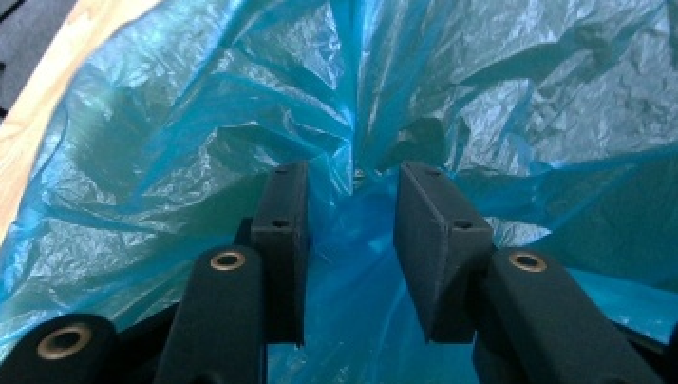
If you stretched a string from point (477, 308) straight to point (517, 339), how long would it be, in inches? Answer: Approximately 0.6 in.
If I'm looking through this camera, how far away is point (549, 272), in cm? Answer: Approximately 7.1 cm.
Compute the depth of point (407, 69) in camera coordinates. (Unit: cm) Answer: Approximately 16.3 cm.
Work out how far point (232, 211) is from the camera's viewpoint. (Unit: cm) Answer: Approximately 15.3 cm.
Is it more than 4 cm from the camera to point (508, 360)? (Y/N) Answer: Y.
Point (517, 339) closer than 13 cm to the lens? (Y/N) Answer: Y.
